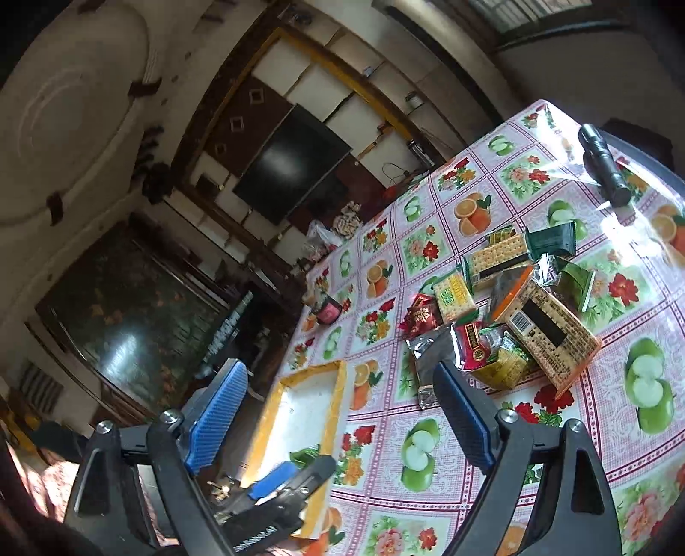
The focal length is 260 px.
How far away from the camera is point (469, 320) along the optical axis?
0.289m

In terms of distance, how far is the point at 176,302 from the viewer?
298.3 cm

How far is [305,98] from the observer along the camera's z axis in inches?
75.24

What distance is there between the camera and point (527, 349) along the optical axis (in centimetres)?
20.0

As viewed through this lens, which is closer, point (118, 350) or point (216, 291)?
point (118, 350)

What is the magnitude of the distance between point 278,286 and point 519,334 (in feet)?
5.584

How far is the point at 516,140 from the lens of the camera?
355 millimetres

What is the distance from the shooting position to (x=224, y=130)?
222.3 centimetres

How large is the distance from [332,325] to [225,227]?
9.335ft

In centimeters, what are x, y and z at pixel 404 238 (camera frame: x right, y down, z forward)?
(13.4, -10.6, 52.7)

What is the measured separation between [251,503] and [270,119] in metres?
2.714

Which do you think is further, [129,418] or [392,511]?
[129,418]

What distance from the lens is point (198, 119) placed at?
2.082 metres

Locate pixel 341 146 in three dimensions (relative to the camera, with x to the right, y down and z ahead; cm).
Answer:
(2.1, -126.7, 210.2)

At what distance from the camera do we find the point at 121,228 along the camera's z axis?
274.7cm

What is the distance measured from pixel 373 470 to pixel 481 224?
15.36 inches

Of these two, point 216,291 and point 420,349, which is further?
point 216,291

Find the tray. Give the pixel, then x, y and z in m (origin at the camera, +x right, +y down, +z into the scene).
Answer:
[338, 411], at (-0.001, 0.176, 0.353)
